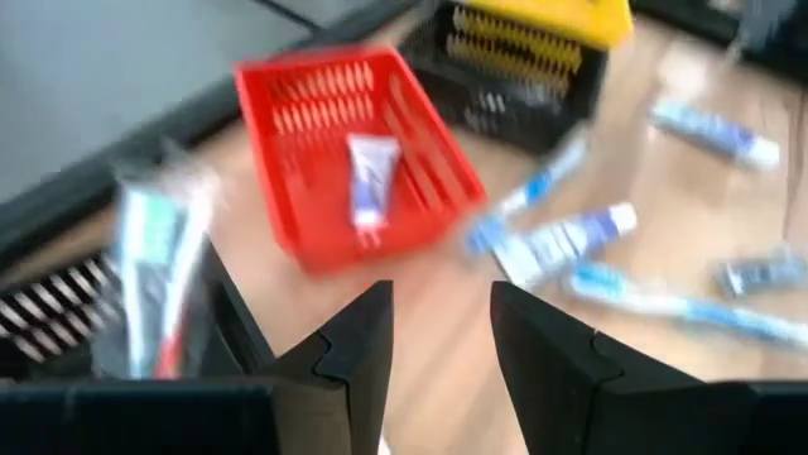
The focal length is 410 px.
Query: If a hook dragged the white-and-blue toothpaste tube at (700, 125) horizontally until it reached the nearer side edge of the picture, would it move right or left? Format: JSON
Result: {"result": "right"}
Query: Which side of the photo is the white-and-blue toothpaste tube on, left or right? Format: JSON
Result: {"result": "right"}
